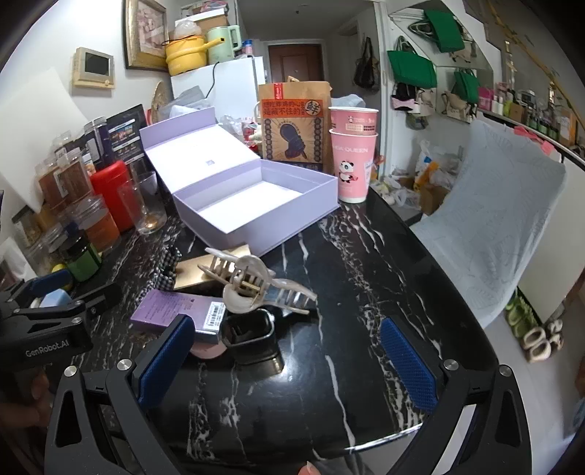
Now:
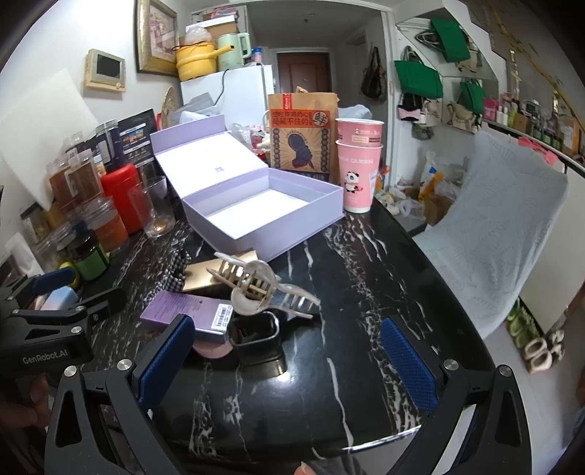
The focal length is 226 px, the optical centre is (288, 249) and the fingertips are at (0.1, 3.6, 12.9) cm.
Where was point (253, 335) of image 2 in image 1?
[247, 333]
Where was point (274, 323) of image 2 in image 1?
[269, 321]
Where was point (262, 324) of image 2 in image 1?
[256, 320]
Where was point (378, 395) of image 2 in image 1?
[379, 392]
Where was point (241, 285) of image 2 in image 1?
[234, 282]
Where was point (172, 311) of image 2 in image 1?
[163, 310]
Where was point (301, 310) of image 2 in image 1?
[296, 305]
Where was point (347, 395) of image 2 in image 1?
[347, 393]
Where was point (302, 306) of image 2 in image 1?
[297, 302]
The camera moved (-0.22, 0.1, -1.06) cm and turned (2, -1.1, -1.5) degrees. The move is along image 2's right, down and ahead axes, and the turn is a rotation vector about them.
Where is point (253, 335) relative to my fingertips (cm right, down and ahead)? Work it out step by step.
Same point in image 1: (247, 333)
Lens distortion: small
With the camera's turn undone = (247, 333) rotated by (-2, 1.1, 1.5) degrees = (249, 341)
Shift in y = 341 − 335 = 6 px, too small to triangulate
Estimated depth ≈ 21.5 cm
Right of the camera ≈ -3.5 cm
Down from the camera ≈ 8.7 cm
From the fingertips = (right, down, depth) − fingertips = (-3.5, 8.7, 21.5) − (0.1, 3.6, 12.9) = (-3.6, 5.1, 8.6) cm
Is that point where the fingertips would close? no
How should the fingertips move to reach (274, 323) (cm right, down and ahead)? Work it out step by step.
Same point in image 1: (269, 321)
Lens distortion: small
With the camera's turn undone = (269, 321) rotated by (-2, 1.1, 1.5) degrees = (271, 329)
Shift in y = 329 − 323 = 6 px, too small to triangulate
Estimated depth ≈ 19.3 cm
Right of the camera ≈ -1.2 cm
Down from the camera ≈ 6.6 cm
From the fingertips = (right, down, depth) − fingertips = (-1.2, 6.6, 19.3) − (0.1, 3.6, 12.9) = (-1.3, 3.0, 6.4) cm
Is that point where the fingertips would close? no
